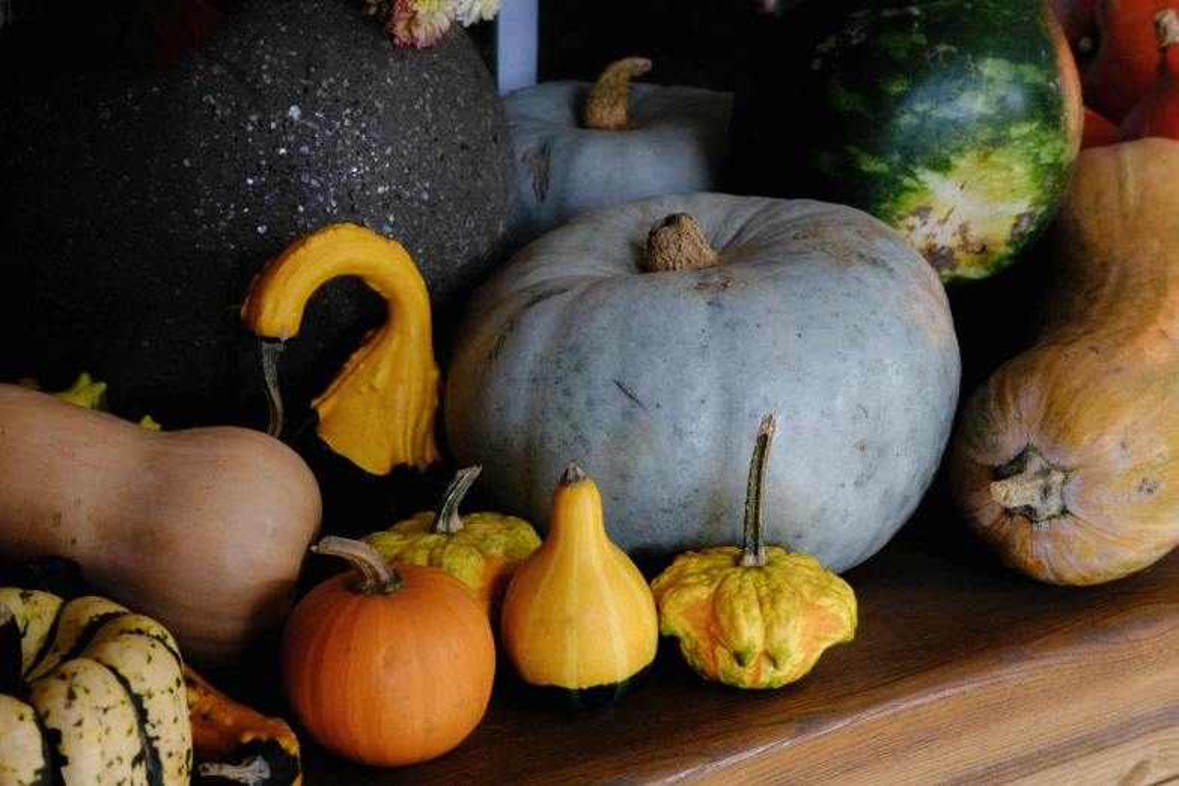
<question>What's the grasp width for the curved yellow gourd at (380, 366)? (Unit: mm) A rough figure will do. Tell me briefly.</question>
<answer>Probably around 93 mm.</answer>
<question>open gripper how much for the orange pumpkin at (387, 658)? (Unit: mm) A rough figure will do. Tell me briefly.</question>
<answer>Something like 103 mm.</answer>
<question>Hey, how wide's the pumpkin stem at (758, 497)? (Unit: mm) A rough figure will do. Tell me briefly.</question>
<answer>Just about 8 mm.</answer>
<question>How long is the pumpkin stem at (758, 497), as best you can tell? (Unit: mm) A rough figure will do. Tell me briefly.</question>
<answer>Probably 70 mm.</answer>
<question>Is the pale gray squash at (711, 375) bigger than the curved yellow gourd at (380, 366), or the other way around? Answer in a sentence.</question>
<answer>The pale gray squash comes out bigger.</answer>
